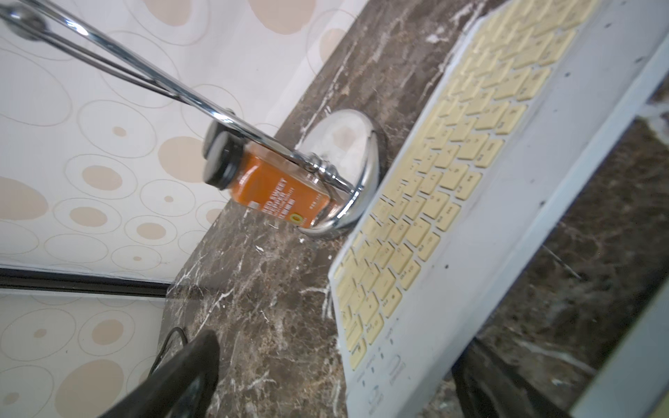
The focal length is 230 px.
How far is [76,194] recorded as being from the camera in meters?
0.459

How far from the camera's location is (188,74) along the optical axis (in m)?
0.384

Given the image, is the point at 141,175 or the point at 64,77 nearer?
the point at 64,77

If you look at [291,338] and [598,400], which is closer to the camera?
[598,400]

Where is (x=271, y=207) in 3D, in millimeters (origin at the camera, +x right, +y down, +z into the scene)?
(-53, 0, 204)

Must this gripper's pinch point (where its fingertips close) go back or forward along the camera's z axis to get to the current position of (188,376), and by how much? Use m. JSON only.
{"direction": "back", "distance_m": 0.021}

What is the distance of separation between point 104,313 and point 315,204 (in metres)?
0.737

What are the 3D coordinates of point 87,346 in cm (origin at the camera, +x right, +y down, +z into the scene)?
(-57.9, 30.5, 54.9)

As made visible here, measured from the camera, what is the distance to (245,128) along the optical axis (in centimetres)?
17.6

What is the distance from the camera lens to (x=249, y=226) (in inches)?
16.00

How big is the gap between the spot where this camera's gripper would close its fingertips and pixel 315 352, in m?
0.151

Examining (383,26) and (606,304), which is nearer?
(606,304)

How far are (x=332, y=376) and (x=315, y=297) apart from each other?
0.067m

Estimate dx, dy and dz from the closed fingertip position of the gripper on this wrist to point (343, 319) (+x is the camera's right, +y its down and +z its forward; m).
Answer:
(0.007, 0.026, 0.077)

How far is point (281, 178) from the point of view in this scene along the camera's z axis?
194 mm

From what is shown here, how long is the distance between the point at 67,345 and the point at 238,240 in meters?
0.503

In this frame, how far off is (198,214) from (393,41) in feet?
1.777

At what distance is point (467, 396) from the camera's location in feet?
0.269

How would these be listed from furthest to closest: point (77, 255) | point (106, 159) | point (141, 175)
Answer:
1. point (77, 255)
2. point (141, 175)
3. point (106, 159)

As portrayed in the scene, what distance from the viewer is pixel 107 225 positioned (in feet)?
1.717

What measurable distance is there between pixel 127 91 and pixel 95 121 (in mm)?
76

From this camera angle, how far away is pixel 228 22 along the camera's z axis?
13.94 inches

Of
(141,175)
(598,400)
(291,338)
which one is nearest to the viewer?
(598,400)

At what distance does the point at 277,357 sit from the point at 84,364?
23.47 inches

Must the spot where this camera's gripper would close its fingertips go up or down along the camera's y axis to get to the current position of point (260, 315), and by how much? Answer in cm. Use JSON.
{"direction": "down", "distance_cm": 8.1}

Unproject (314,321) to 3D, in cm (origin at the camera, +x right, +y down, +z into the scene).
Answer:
(-1.9, 10.8, 23.6)

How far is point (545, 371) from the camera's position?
11.4cm
